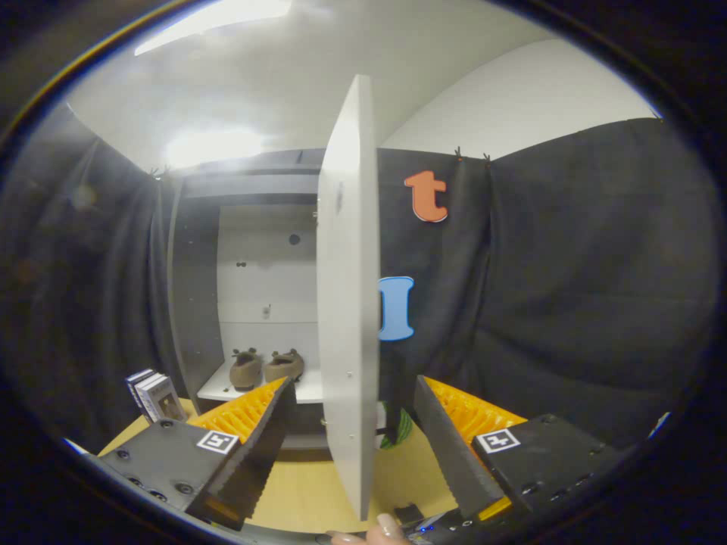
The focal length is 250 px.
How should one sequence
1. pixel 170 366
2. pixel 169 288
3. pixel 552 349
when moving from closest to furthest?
1. pixel 169 288
2. pixel 552 349
3. pixel 170 366

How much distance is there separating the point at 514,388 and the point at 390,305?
0.615m

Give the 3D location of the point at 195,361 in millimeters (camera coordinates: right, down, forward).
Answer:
(-450, 267, 512)

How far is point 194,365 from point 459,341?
35.96 inches

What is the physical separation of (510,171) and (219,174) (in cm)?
101.7

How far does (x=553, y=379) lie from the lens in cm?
57.2

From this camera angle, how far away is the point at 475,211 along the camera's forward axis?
88.8cm

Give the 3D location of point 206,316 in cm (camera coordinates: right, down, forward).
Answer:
(-47.3, 14.5, 63.0)

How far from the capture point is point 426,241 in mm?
893

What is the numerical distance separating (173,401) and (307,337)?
0.628 m

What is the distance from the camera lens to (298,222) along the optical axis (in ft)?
2.662

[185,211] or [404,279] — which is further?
[404,279]

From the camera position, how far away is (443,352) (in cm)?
88.5

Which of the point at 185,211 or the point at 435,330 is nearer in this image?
the point at 185,211

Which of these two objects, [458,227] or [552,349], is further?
[458,227]

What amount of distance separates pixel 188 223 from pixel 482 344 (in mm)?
1099

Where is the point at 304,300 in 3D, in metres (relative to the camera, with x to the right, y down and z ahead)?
(-0.201, 0.106, 0.816)

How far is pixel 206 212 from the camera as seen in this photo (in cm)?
61.2

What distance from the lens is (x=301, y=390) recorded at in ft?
1.862

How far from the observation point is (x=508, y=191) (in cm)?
82.8

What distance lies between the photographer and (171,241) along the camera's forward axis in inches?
17.17

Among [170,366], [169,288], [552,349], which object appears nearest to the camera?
[169,288]

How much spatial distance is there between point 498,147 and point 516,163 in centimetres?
18.4
